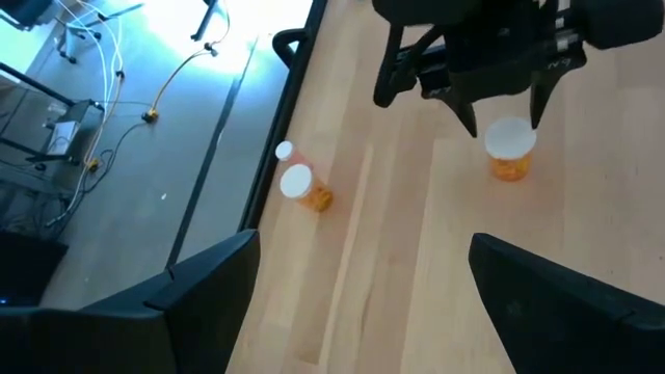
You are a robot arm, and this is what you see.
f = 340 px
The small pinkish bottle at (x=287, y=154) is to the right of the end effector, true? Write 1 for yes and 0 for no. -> 0
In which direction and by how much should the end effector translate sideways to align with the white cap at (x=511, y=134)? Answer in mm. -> Right 159 millimetres.
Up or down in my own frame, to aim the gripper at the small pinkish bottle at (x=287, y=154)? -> Down.
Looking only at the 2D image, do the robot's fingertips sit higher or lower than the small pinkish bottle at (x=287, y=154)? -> Lower.
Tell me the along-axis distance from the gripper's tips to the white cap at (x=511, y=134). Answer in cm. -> 22.6 centimetres.
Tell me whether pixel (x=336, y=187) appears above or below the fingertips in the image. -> Above.
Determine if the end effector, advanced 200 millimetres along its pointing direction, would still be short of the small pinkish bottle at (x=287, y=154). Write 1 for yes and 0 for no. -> 1
